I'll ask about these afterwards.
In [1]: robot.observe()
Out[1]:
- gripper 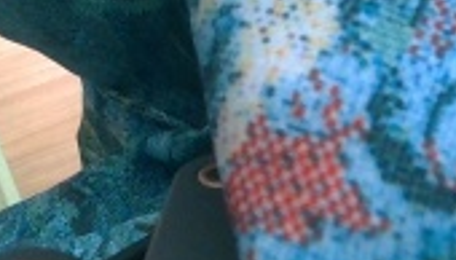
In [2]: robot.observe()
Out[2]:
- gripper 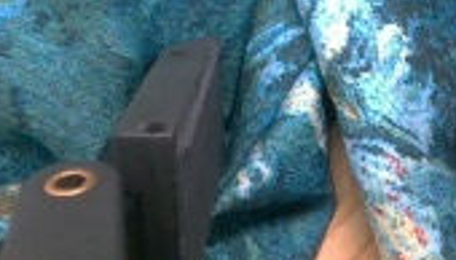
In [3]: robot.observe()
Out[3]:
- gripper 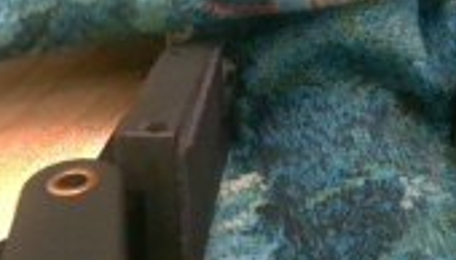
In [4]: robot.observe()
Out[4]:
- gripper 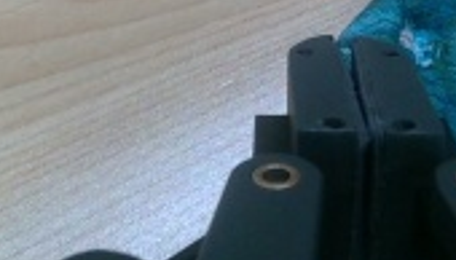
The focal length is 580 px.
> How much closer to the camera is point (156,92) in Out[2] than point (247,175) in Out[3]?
21 mm
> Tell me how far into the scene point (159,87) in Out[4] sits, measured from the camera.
About 141 mm
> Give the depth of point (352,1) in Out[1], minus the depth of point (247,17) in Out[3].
-43 mm
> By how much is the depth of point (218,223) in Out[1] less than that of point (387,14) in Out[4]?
69 mm
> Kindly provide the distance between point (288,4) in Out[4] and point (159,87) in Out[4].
About 42 mm
